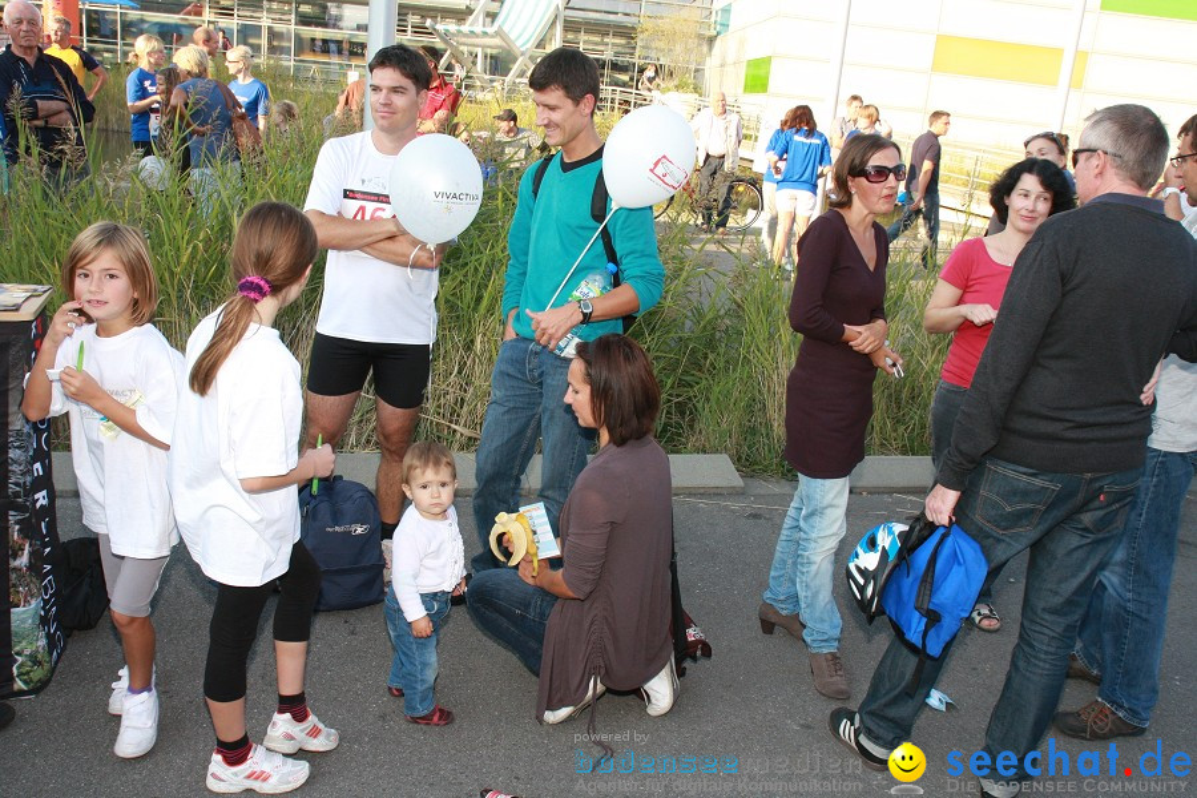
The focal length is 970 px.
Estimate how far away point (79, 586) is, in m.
3.523
